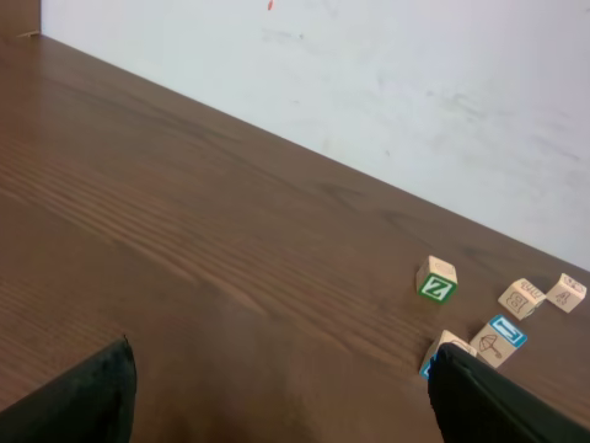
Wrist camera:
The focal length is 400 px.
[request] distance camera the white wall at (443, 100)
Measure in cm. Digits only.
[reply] 53.6
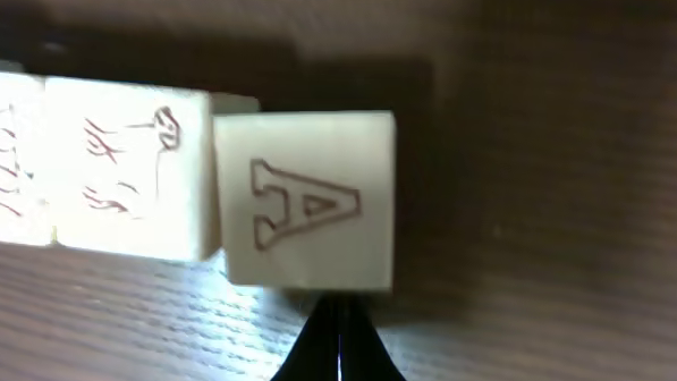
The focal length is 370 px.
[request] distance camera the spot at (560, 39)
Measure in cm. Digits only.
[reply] 8.1
